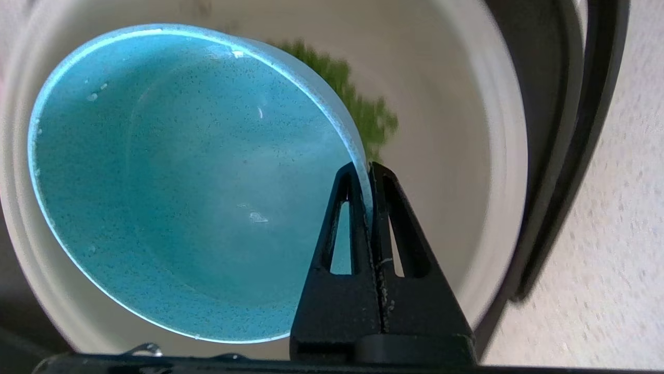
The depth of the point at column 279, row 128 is 6 inches.
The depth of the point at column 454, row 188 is 9 inches.
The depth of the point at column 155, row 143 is 6 inches.
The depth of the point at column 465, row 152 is 9 inches.
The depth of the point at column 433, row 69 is 8 inches.
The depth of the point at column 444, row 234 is 9 inches.
